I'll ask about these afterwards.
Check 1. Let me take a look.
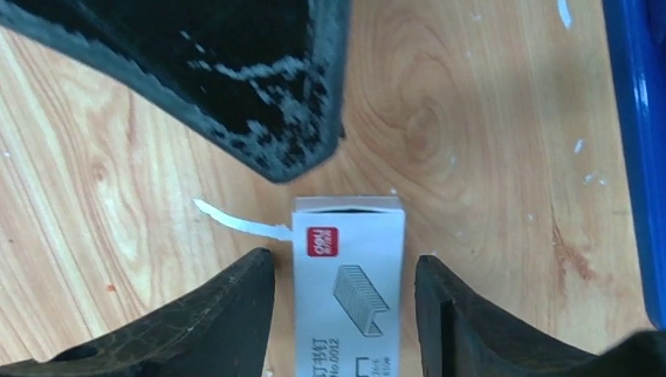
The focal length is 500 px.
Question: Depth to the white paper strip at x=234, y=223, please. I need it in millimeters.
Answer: Estimated at 149 millimetres.

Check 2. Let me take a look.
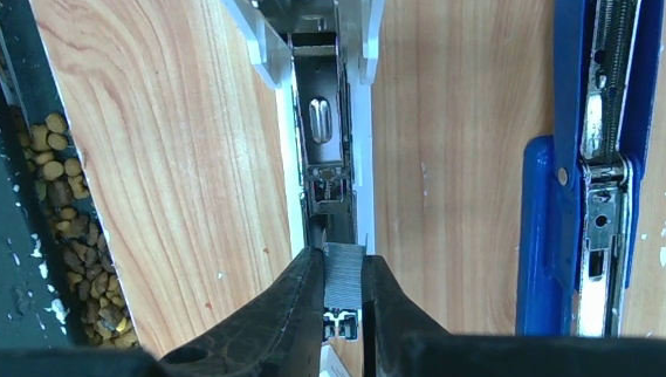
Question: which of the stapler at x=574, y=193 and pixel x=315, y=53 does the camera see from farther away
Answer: The stapler at x=574, y=193, by depth.

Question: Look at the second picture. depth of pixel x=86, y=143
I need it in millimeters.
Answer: 174 millimetres, roughly.

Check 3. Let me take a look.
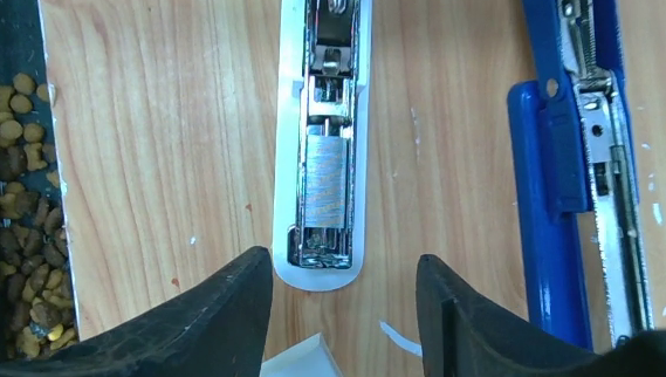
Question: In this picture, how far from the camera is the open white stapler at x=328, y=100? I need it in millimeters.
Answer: Maybe 145 millimetres.

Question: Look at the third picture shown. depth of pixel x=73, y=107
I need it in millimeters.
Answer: Roughly 164 millimetres from the viewpoint.

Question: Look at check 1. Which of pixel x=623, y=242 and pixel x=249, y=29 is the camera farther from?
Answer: My answer is pixel x=623, y=242.

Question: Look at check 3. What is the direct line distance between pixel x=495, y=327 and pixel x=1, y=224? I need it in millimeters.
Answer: It's about 168 millimetres.

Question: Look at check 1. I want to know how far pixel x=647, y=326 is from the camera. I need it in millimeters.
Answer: About 160 millimetres.

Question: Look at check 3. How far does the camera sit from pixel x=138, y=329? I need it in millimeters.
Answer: Close to 89 millimetres.

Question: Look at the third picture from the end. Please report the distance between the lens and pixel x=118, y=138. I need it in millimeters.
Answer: Depth: 143 millimetres.

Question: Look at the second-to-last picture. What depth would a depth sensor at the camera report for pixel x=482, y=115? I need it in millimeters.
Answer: It's 169 millimetres away.

